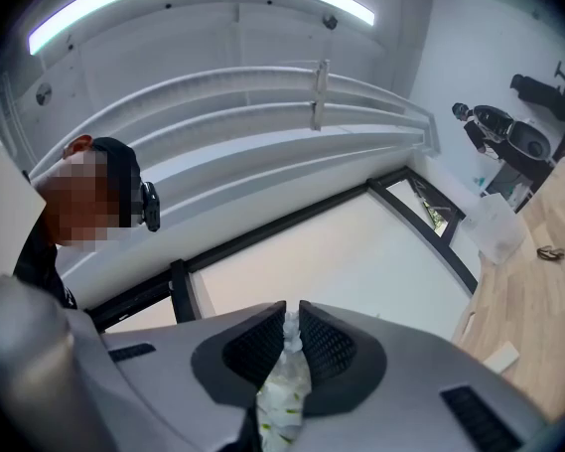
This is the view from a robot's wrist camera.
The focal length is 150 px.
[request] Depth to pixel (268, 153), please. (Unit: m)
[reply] Its depth is about 0.873 meters.
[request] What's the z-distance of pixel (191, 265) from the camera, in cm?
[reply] Its depth is about 80.3 centimeters.
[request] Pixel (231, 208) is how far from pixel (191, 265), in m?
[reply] About 0.435 meters apart.
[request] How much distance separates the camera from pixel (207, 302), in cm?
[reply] Pixel (207, 302) sits about 74.1 centimeters away.
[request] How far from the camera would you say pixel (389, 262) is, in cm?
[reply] I'd say 86.6 centimeters.
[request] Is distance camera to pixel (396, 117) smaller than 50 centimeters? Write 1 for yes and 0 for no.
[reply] 0
